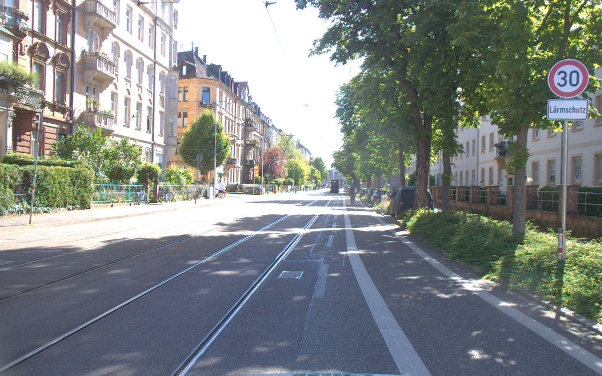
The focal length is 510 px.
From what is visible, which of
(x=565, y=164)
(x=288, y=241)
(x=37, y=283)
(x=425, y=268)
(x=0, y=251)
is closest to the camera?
(x=37, y=283)

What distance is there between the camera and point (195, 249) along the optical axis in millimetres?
11324

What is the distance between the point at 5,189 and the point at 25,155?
23.3 feet

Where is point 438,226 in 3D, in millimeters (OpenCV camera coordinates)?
(3859, 1143, 14702)

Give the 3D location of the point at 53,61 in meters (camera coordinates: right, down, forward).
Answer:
(-15.93, -7.41, 31.94)

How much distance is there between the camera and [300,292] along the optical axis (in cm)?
714

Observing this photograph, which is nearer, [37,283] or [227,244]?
[37,283]

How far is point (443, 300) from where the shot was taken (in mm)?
6797

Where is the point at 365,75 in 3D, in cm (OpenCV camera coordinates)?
(412, -721, 3500)

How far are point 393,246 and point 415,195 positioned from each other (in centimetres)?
1050

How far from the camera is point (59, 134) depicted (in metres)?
33.9

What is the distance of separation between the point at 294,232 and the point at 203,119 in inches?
1751

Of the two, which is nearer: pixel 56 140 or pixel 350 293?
pixel 350 293

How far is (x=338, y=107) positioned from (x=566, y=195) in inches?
1829

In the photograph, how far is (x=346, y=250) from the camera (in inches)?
466

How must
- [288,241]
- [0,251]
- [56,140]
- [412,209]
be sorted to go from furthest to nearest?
[56,140] → [412,209] → [288,241] → [0,251]

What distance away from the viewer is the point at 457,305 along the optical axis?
652 centimetres

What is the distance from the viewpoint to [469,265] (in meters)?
10.2

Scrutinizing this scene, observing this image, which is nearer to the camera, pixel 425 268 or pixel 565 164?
pixel 425 268

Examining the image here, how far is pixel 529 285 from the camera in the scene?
7797mm

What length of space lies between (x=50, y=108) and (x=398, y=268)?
29.2 metres

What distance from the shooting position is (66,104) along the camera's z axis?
33.3m

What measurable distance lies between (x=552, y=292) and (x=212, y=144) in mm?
51640
